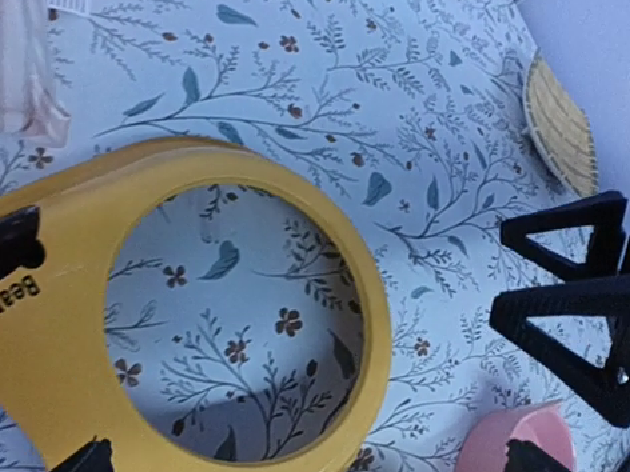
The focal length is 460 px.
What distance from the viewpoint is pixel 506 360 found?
1.140 ft

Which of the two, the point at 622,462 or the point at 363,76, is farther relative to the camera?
the point at 622,462

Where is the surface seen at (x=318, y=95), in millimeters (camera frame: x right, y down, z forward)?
(3, -100, 314)

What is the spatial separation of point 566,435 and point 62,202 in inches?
15.30

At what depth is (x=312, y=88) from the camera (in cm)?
31.3

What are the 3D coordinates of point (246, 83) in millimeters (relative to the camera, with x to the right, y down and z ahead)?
(-44, -99, 282)

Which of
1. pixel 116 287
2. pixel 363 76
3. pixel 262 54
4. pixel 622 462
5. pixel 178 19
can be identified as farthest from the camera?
pixel 622 462

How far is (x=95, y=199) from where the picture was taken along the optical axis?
16.9cm

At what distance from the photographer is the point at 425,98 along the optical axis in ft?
1.27

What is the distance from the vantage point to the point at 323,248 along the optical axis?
0.28 meters

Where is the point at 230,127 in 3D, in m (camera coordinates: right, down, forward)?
(-0.051, -0.065, 0.265)

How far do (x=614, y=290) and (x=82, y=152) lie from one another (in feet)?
0.81

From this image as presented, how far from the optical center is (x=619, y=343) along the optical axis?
0.15m

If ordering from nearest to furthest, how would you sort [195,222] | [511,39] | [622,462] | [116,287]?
1. [116,287]
2. [195,222]
3. [622,462]
4. [511,39]

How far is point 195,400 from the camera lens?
8.18 inches

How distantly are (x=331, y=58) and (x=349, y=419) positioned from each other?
0.26 m

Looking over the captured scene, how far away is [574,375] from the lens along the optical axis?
15.9 centimetres

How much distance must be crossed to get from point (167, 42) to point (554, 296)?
255 millimetres

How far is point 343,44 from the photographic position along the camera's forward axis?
348 mm

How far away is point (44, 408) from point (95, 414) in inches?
0.75

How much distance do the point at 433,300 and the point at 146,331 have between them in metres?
0.20

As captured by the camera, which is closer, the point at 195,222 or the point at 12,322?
the point at 12,322
